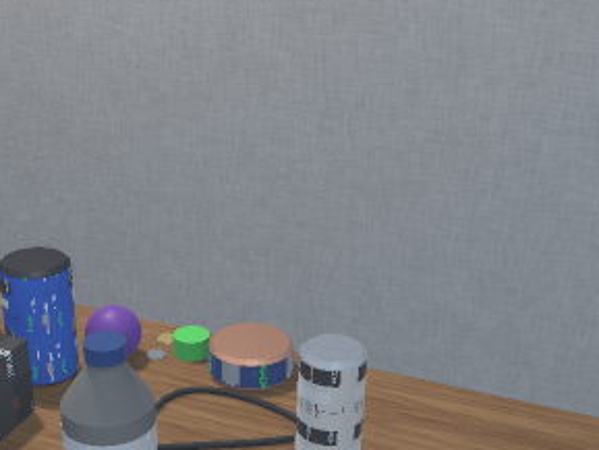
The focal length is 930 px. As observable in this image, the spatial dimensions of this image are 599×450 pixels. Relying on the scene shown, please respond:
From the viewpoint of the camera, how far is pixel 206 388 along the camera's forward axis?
89.3 centimetres

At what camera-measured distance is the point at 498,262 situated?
1123 mm

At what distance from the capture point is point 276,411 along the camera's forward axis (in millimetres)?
864

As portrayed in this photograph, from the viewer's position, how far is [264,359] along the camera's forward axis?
35.13 inches

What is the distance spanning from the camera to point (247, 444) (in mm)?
813

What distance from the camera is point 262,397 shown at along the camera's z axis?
0.893 metres

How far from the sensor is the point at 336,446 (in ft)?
2.359

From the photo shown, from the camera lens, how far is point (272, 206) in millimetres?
1210
